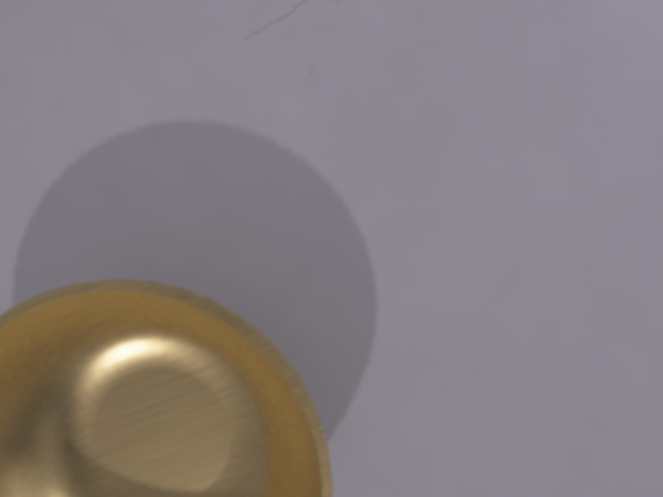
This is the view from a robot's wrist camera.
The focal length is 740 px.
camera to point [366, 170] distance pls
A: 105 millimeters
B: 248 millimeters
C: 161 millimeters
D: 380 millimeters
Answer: B
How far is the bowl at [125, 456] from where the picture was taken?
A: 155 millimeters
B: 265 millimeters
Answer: B
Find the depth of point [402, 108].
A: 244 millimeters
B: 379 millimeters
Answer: A
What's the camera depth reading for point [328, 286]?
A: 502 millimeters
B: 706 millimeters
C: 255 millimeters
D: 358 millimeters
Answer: C
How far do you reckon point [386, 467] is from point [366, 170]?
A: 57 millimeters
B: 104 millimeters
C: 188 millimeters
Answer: B
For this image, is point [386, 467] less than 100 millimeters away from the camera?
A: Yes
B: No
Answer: B
